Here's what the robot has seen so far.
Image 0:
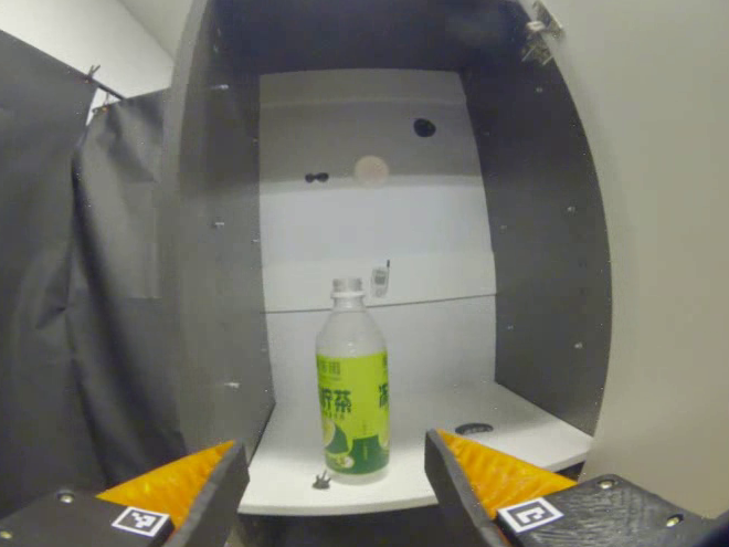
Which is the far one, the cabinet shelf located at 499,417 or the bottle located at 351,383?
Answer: cabinet shelf
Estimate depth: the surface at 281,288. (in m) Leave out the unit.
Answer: 0.503
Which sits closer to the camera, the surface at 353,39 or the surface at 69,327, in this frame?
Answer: surface at 353,39
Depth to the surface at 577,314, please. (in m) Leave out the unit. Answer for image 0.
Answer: 0.330
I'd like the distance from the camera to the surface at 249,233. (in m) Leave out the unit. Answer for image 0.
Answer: 0.426
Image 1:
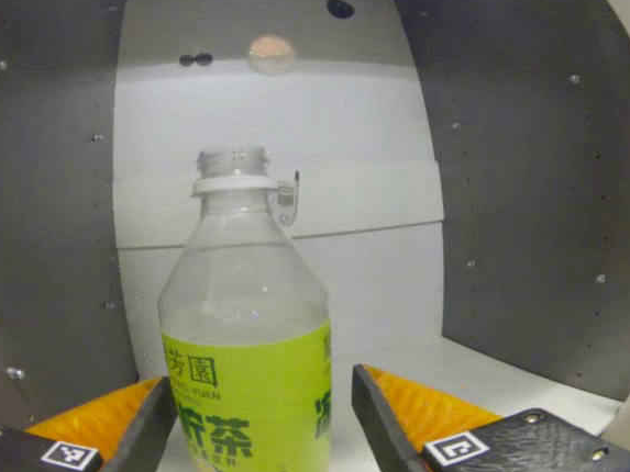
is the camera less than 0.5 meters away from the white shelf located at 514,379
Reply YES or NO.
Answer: YES.
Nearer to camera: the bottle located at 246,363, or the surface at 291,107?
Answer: bottle located at 246,363
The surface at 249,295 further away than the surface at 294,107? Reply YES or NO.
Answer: NO.
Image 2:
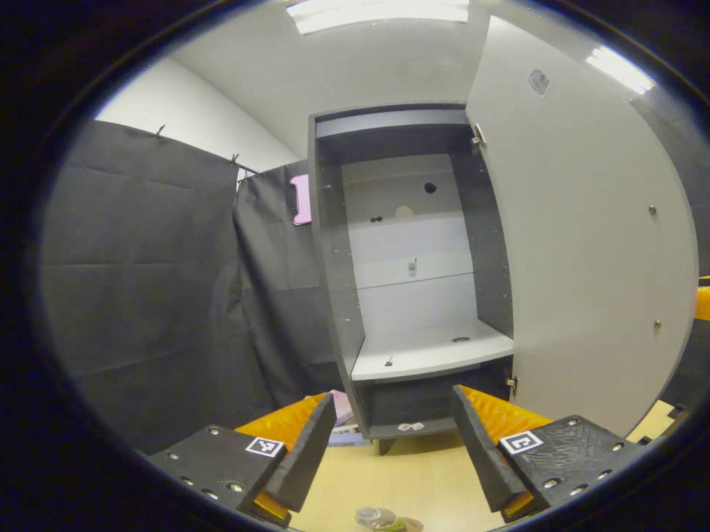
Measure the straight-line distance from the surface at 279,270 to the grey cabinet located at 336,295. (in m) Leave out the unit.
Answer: 0.693
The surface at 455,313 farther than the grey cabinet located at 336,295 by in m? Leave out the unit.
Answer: 0.205
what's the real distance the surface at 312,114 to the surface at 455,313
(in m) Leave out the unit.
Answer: 0.746
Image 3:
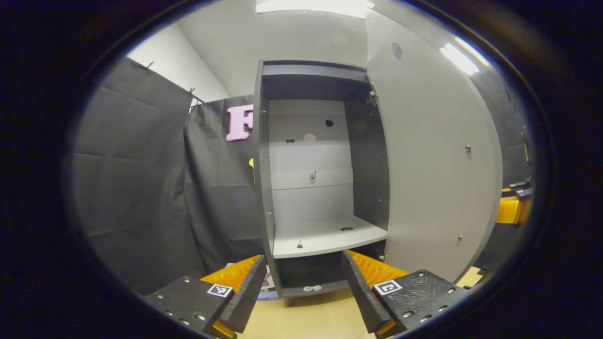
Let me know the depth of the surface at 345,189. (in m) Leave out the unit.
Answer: 0.723
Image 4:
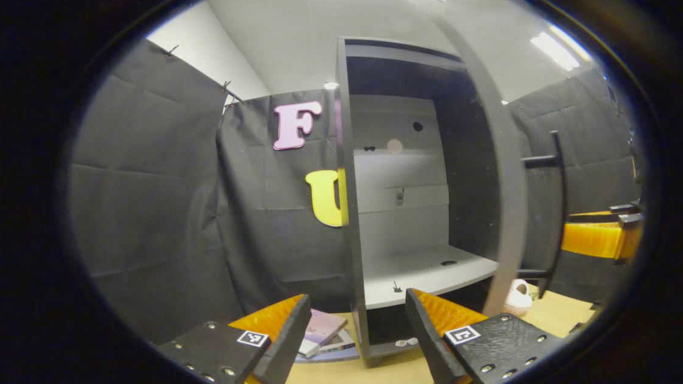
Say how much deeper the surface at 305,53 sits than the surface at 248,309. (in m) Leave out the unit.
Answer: 0.840
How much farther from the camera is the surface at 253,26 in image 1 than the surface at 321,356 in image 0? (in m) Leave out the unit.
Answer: 0.049
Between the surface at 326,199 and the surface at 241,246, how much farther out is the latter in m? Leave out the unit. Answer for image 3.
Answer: 0.182
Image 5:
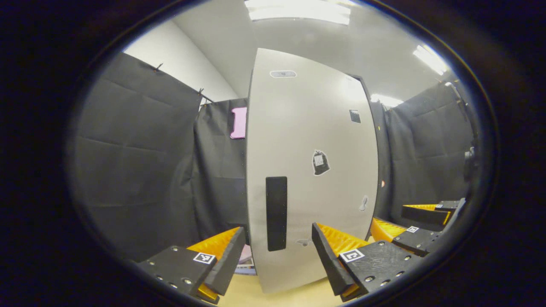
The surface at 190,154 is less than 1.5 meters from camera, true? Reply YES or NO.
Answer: YES.
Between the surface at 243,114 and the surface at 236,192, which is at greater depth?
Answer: surface at 243,114
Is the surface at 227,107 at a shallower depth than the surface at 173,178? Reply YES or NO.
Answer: NO.
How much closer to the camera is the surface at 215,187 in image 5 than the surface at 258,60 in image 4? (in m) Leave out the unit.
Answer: 0.745
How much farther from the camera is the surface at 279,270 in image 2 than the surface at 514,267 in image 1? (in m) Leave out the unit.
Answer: 0.786
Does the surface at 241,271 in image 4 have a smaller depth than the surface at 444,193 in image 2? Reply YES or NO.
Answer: NO.
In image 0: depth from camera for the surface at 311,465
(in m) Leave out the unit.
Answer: 0.316
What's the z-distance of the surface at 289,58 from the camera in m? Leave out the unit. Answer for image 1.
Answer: 0.344
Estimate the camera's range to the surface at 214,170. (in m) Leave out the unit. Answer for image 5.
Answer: 1.013
